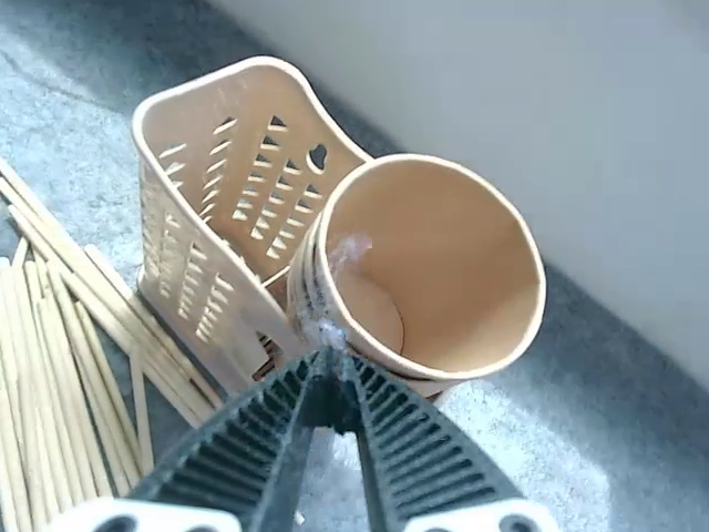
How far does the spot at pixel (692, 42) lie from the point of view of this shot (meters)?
0.268
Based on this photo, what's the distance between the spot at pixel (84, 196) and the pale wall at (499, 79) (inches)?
10.9
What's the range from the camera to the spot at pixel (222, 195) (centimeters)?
27.3
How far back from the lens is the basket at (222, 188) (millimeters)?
267
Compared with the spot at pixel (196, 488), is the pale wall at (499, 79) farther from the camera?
Yep
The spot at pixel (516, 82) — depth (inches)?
13.2
